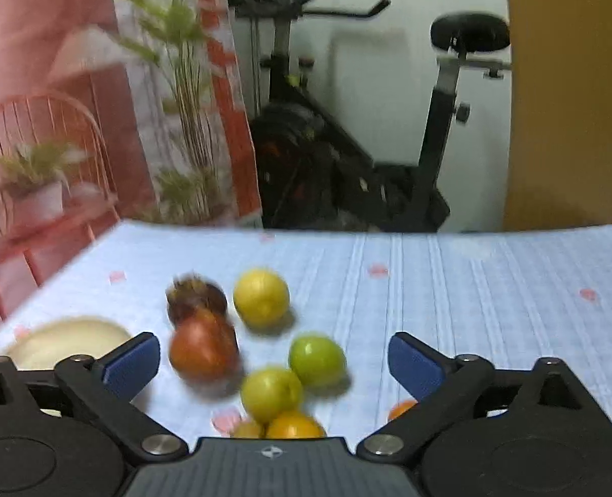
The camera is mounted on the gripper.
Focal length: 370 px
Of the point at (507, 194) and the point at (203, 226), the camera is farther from the point at (203, 226).
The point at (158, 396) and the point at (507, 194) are 62.0 cm apart.
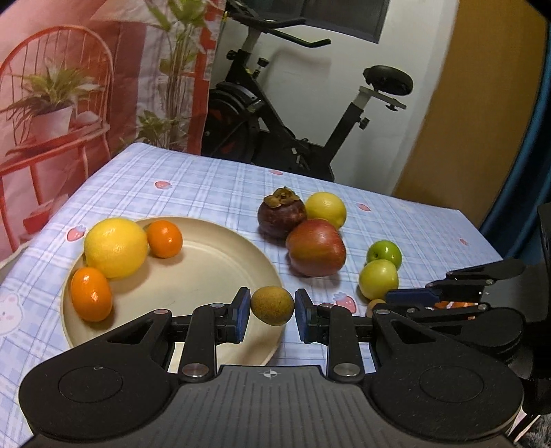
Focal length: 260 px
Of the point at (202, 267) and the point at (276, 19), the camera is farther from the point at (276, 19).
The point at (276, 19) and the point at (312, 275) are 159.0 cm apart.
